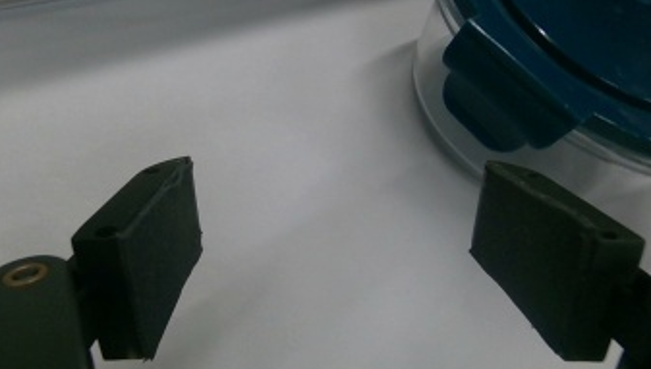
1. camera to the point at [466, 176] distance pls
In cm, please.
approximately 20.1 cm
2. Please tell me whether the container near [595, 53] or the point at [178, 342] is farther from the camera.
the container near [595, 53]
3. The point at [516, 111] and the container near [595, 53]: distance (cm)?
approximately 4.1 cm
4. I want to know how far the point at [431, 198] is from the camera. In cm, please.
approximately 18.7 cm
